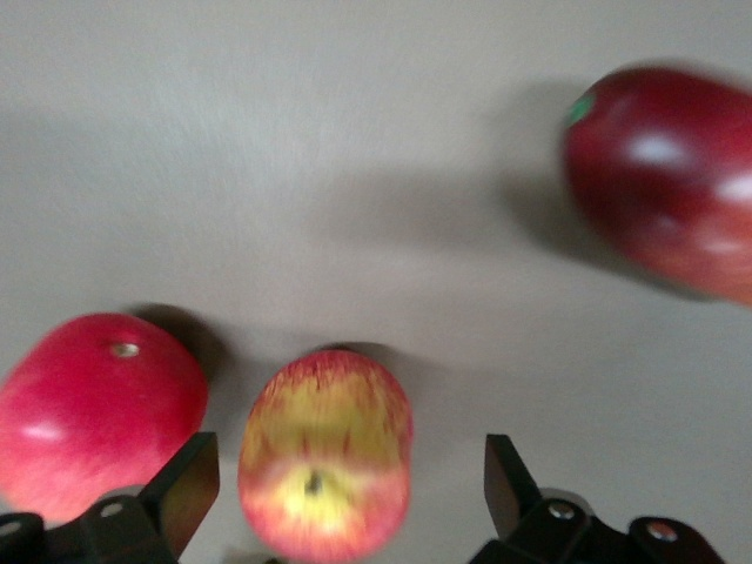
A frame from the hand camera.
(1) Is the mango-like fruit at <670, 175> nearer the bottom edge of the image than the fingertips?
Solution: no
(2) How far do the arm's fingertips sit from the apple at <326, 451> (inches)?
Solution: around 0.6in
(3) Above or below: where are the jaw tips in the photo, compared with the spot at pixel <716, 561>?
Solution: above
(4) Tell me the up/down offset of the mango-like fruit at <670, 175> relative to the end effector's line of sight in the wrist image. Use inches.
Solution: up by 3.8in
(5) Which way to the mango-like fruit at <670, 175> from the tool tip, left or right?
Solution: right
